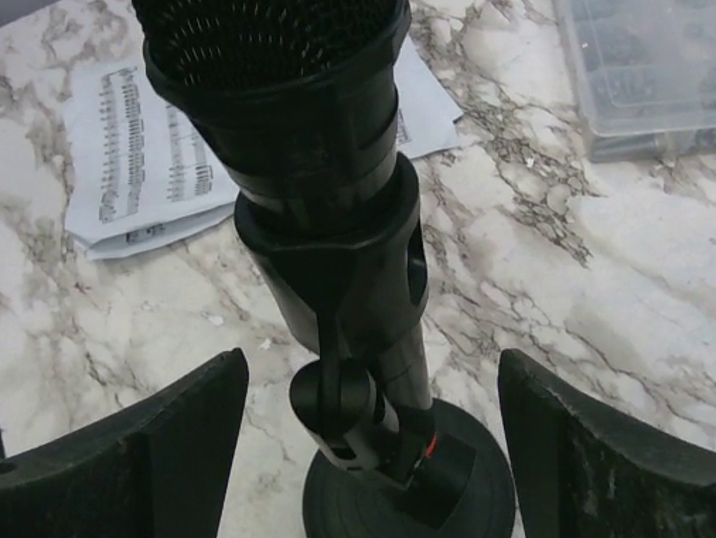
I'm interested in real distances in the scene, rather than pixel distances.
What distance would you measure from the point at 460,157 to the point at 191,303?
0.711 feet

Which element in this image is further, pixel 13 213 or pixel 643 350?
pixel 13 213

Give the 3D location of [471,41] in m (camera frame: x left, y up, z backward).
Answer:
(-0.096, 0.190, -0.465)

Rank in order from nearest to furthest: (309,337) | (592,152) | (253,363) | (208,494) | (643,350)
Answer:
(208,494), (309,337), (643,350), (253,363), (592,152)

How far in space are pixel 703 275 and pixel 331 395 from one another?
293 mm

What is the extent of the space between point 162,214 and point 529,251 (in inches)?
10.18

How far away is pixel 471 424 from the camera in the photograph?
306 millimetres

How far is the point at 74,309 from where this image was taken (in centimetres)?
40.1

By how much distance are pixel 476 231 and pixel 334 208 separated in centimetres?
27.1

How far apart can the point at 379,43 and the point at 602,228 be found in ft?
0.999

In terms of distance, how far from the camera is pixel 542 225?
0.365 m

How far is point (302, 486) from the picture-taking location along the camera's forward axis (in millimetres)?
310

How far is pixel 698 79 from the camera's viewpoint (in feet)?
1.155

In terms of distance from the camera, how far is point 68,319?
1.306ft

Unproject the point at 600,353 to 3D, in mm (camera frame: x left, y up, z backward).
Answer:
(-143, -49, -316)

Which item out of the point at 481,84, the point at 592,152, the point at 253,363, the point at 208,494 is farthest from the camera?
the point at 481,84

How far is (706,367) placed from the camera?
0.300 metres

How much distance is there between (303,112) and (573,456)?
0.071 m

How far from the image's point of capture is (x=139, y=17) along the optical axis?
96 millimetres

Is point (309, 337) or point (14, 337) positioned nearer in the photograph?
point (309, 337)

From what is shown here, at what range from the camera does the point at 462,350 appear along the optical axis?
33.3 centimetres

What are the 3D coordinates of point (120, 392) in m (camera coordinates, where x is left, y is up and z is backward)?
(0.152, -0.080, -0.361)
